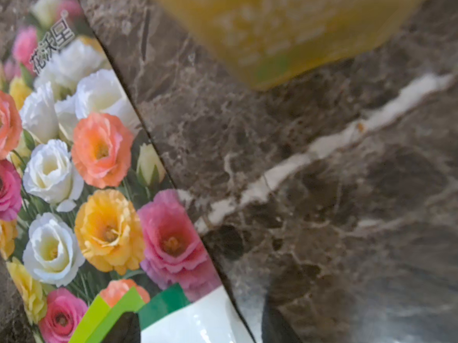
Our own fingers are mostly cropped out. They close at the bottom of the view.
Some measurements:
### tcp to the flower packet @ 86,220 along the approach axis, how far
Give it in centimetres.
4 cm

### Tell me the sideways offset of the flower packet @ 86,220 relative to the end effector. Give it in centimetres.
left 5 cm

